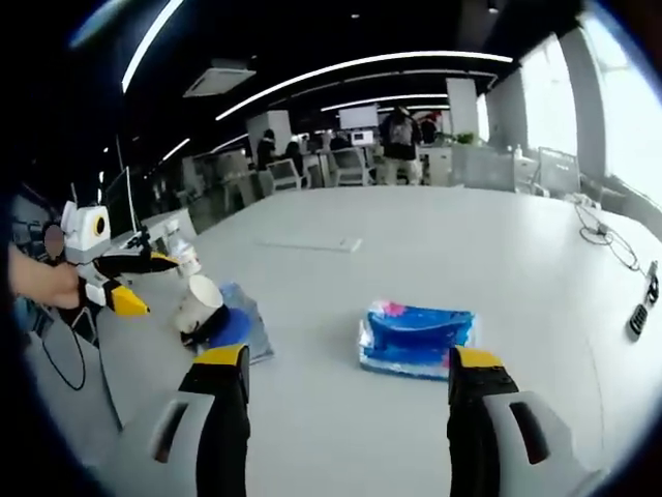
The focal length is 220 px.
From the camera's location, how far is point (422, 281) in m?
0.355

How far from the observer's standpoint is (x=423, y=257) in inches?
16.48

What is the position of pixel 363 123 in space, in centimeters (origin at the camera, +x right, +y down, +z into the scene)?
(28.7, -202.6, 299.5)

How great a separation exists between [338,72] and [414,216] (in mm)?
4830

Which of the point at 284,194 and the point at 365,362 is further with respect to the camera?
the point at 284,194

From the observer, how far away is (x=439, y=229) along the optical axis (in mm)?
517

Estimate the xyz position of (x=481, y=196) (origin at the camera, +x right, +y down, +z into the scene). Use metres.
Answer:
(0.530, -0.222, 0.713)

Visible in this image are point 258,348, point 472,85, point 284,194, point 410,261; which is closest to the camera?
point 258,348

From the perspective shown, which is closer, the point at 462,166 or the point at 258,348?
the point at 258,348

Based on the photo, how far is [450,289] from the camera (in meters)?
0.324

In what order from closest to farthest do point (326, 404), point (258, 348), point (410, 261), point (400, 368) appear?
point (326, 404) → point (400, 368) → point (258, 348) → point (410, 261)

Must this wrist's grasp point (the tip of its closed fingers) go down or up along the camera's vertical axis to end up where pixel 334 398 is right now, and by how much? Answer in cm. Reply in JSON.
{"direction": "down", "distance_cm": 10.2}

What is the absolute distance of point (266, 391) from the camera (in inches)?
8.30

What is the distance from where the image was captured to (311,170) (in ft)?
11.805

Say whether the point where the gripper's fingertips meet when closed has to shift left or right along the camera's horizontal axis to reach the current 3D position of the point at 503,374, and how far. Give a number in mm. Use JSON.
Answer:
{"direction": "right", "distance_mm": 57}

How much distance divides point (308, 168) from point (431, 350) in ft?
12.361

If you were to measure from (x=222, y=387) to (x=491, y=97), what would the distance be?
6132 millimetres

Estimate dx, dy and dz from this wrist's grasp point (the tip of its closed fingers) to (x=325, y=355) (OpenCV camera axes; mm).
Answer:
(-36, 74, 127)

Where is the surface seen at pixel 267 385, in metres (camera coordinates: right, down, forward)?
(-0.095, 0.161, 0.219)

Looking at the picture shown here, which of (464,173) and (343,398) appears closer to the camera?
(343,398)

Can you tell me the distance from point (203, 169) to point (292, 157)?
268.4 centimetres

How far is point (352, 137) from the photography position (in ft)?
10.498

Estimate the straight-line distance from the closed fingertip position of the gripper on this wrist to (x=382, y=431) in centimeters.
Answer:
12.4

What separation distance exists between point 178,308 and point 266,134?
145.52 inches

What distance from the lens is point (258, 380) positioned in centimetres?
22.6

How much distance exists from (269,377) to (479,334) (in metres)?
0.275

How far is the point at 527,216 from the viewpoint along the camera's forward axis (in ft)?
1.674
